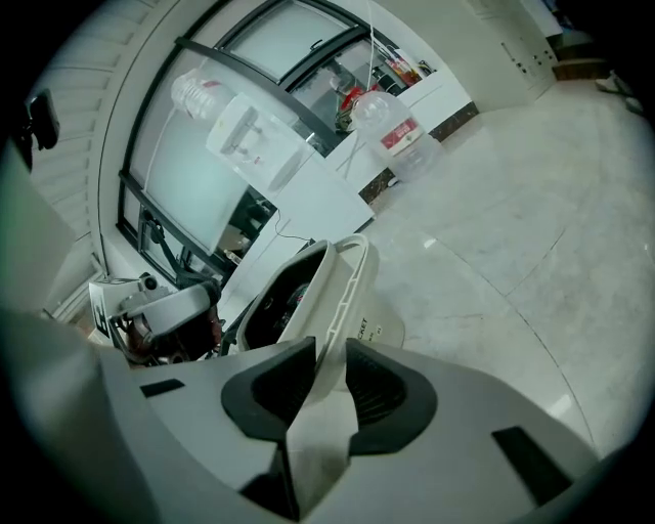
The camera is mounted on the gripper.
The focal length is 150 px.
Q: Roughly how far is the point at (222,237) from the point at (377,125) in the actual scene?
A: Approximately 1678 millimetres.
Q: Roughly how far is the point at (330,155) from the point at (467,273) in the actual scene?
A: Approximately 886 millimetres.
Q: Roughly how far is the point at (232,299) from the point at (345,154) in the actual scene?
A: Approximately 1589 millimetres.
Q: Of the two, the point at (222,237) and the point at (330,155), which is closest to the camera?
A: The point at (330,155).
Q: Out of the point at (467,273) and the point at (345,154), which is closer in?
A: The point at (467,273).
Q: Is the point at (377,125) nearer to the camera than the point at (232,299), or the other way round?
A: The point at (377,125).
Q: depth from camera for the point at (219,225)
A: Approximately 1348 millimetres.
